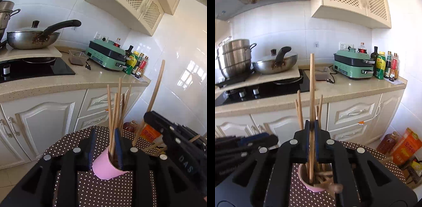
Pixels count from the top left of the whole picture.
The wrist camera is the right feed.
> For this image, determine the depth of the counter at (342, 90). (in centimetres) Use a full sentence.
From where the picture was taken, the counter at (342, 90) is about 51.6 cm away.
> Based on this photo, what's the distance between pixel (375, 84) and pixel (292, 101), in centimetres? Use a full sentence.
A string stretched from pixel (375, 84) to pixel (292, 101) would measure 56.6 cm.
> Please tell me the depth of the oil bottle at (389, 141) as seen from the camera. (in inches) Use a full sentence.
The oil bottle at (389, 141) is at a depth of 30.6 in.
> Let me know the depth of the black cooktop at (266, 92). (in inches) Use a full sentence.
The black cooktop at (266, 92) has a depth from the camera of 19.5 in.
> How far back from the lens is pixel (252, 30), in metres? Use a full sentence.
The camera is separated from pixel (252, 30) by 0.569 m.
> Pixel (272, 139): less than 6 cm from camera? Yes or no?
no
